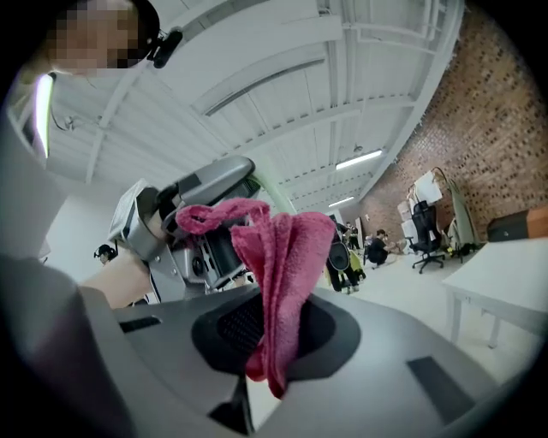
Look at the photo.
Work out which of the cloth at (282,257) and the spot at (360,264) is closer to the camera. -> the cloth at (282,257)
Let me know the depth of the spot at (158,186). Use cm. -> 216 cm
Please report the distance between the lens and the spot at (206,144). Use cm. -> 176 cm
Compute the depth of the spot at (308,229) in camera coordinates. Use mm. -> 82 mm
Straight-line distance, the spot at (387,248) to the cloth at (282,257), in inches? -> 151 in
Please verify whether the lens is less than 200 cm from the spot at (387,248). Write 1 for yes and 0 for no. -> 0
